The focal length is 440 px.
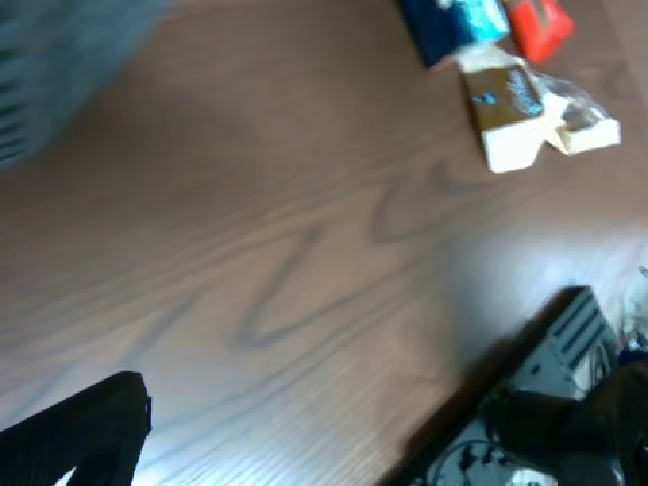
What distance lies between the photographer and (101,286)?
0.271m

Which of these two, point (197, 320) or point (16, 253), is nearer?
point (16, 253)

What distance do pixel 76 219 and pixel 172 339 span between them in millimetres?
92

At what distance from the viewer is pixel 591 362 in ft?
1.494

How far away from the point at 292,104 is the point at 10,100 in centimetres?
22.3

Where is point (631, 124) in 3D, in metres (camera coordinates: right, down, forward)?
(0.459, -0.177, 0.618)

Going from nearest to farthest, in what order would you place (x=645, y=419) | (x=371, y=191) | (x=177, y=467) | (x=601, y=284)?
(x=645, y=419) < (x=177, y=467) < (x=371, y=191) < (x=601, y=284)

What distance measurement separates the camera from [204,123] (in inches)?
12.43

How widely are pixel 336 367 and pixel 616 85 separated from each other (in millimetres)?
604

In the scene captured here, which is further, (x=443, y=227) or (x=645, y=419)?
(x=443, y=227)

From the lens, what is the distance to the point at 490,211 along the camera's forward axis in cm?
44.4

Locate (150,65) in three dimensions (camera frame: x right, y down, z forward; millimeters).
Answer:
(-116, -120, 303)

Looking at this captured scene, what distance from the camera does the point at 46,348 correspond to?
254 millimetres

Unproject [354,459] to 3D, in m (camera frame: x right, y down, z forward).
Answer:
(0.024, 0.165, 0.332)

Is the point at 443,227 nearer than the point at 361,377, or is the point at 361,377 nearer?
the point at 361,377

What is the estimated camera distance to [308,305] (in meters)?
0.332

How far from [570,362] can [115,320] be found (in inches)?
16.61

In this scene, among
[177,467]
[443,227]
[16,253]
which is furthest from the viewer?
[443,227]

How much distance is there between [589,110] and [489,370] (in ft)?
1.028

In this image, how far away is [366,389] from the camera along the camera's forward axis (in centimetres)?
34.5

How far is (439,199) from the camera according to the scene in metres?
0.412

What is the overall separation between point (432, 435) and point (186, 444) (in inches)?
8.03

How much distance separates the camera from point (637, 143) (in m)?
0.619
